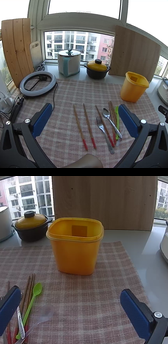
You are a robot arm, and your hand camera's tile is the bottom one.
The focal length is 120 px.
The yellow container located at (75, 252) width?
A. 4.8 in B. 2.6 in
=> A. 4.8 in
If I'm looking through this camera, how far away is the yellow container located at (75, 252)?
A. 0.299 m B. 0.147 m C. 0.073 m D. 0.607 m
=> A. 0.299 m
